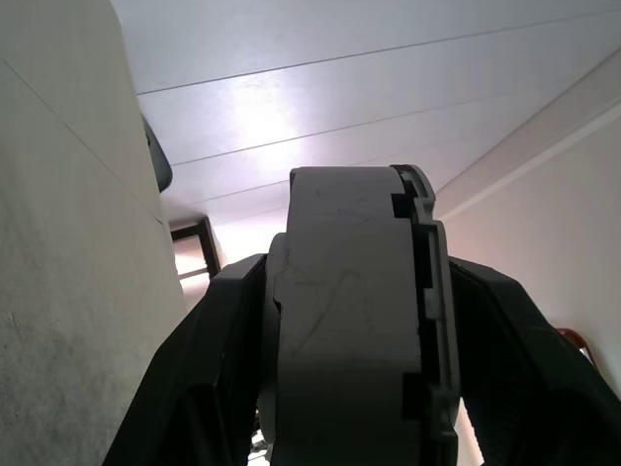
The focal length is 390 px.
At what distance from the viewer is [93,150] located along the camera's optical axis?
31.7cm

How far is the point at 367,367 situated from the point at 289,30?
0.86 meters

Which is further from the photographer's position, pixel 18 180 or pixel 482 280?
pixel 18 180

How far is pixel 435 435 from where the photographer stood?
0.219 ft

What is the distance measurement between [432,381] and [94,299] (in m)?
0.22

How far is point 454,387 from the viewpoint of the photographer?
0.226 ft

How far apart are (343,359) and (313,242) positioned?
26mm

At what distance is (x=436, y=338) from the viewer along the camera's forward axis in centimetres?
7.3

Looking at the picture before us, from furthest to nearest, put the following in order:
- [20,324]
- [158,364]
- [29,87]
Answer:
[29,87] → [20,324] → [158,364]

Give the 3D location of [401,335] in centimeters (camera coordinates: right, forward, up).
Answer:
(1.7, 7.2, -1.9)

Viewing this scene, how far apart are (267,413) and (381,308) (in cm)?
3.1

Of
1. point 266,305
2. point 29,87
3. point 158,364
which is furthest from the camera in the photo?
point 29,87

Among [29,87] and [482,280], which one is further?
[29,87]

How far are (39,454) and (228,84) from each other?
87.6 centimetres

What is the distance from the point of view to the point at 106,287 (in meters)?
0.26

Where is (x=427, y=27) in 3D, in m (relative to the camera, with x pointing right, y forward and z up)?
(0.266, 0.871, 0.468)

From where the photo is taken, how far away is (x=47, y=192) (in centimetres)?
20.8

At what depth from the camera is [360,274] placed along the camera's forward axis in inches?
3.14

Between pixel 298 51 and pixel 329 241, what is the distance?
0.87 meters

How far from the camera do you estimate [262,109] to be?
1019 mm

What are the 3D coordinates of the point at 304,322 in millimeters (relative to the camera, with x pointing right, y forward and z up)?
(-1, 74, -17)

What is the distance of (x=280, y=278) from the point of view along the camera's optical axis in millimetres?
81

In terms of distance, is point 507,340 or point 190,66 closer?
point 507,340
